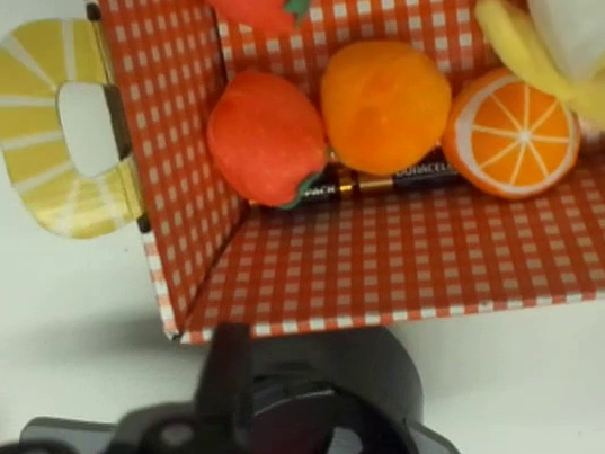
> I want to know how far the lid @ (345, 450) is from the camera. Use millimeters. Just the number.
357
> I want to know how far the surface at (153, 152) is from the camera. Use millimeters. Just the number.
315
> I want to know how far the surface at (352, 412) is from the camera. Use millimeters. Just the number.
353
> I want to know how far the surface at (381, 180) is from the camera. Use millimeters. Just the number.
380
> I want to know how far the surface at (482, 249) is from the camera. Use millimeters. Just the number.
334
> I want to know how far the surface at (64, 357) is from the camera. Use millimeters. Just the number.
443
